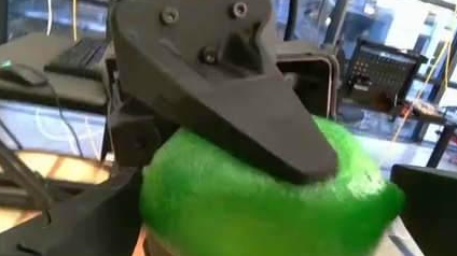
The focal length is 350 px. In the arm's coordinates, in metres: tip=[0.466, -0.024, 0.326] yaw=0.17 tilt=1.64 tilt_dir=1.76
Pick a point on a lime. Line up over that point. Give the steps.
Lime: pixel (263, 207)
Where the gripper would land: (272, 178)
Error right in the image ≈ -0.006 m
Error up in the image ≈ -0.026 m
Image right, in the arm's axes = (cos(yaw), sin(yaw)) = (cos(0.17), sin(0.17)) = (0.986, 0.169)
Image up, in the arm's axes = (-sin(yaw), cos(yaw)) = (-0.169, 0.986)
Move = error right × image right + error up × image up = -0.006 × (0.986, 0.169) + (-0.026) × (-0.169, 0.986) = (-0.002, -0.027) m
New position = tip + move = (0.466, -0.024) + (-0.002, -0.027) = (0.464, -0.051) m
Distance to move = √((-0.002)² + (-0.027)²) = 0.027 m
Lined up to begin with (within 0.02 m)? 0.027 ≥ 0.02, so no
